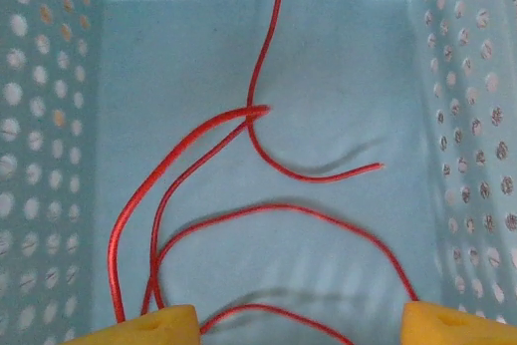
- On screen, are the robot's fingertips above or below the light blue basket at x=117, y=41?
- below
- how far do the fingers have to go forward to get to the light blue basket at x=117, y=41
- 17.0 cm
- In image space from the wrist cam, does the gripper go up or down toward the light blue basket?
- up
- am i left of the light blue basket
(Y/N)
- N
